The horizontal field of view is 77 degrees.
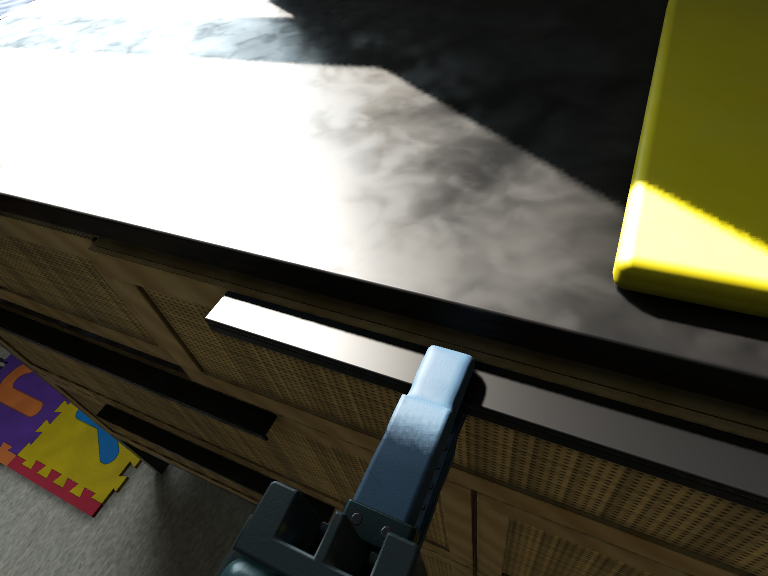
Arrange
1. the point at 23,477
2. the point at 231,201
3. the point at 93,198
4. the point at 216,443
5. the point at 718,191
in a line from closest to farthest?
the point at 718,191 < the point at 231,201 < the point at 93,198 < the point at 216,443 < the point at 23,477

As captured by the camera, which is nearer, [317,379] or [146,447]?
[317,379]

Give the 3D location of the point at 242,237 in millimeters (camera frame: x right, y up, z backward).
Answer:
(-76, 27, -258)

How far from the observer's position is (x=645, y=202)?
0.21 m

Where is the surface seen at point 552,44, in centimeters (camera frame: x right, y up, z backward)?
(12.8, 18.4, -36.5)

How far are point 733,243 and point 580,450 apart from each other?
0.323 feet

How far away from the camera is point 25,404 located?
1.32 meters

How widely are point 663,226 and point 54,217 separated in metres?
0.35

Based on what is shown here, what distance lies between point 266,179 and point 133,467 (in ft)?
3.70

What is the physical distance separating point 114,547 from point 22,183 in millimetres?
998

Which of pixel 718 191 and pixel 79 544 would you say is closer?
pixel 718 191

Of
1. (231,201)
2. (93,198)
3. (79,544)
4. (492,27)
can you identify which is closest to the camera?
(231,201)

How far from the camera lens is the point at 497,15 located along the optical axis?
0.42 m

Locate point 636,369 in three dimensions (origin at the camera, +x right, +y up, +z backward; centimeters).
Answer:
(9.8, -3.2, -18.8)

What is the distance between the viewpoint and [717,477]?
6.61 inches

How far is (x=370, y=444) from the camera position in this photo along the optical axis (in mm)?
350

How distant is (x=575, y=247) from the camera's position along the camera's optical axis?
219 millimetres

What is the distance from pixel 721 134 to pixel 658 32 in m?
0.17

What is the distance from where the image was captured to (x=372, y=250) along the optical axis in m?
0.24

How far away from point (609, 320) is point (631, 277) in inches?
0.74

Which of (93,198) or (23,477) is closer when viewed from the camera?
(93,198)

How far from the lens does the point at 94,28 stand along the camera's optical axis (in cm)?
57.0

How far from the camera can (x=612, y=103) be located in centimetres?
29.7
